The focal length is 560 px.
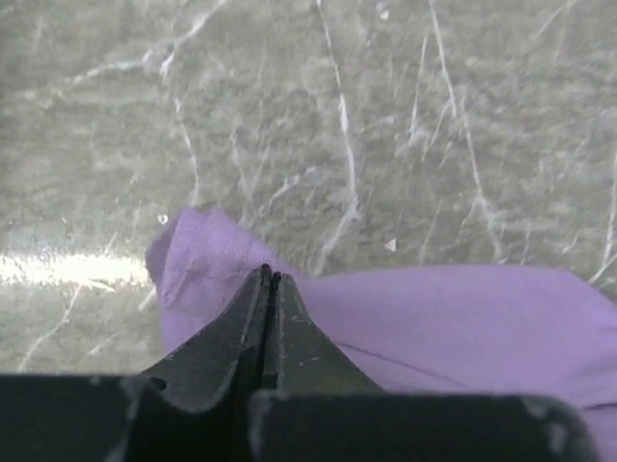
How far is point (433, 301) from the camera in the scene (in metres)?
0.36

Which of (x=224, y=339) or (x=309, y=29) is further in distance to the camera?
(x=309, y=29)

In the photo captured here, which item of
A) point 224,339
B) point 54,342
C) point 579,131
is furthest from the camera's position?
point 579,131

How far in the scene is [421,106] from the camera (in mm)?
464

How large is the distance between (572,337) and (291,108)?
10.36 inches

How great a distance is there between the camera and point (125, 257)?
395 mm

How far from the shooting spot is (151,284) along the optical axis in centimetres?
39.6

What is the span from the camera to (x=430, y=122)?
18.27 inches

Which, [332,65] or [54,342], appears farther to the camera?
[332,65]

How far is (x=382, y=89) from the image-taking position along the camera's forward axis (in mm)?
458

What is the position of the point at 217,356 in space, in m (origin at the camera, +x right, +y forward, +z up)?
(-0.014, 0.088, -0.020)

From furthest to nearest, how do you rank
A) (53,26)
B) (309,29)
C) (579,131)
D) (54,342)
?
(579,131), (309,29), (53,26), (54,342)

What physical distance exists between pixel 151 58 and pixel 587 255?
39.7 centimetres

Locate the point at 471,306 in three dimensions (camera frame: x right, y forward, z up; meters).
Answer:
(0.107, 0.367, -0.050)

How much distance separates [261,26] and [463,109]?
183 mm

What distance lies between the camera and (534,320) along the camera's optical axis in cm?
37.4

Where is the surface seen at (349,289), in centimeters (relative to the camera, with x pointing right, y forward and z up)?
(2.7, 36.9, -3.9)

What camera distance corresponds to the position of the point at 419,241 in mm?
448

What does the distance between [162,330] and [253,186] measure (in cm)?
12.5

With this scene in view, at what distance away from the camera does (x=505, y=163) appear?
47.5 cm

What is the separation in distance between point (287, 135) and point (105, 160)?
0.14 meters

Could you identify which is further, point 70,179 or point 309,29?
point 309,29

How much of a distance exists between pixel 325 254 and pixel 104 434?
0.40 metres
